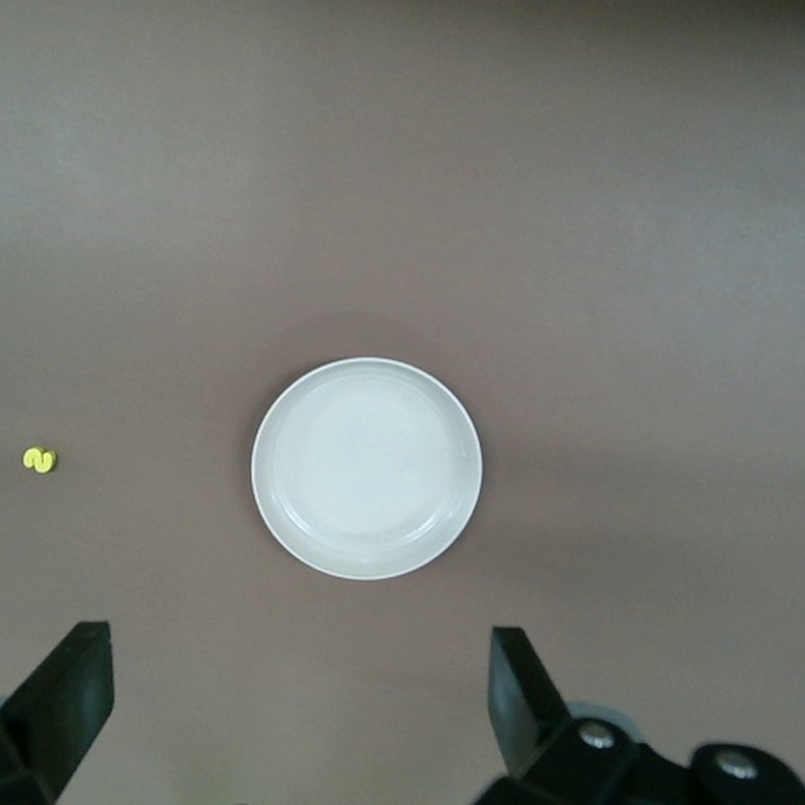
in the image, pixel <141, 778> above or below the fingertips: below
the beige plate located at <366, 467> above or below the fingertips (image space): above
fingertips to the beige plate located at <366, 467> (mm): 414
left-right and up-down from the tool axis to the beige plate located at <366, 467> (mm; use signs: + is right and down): (30, 43)
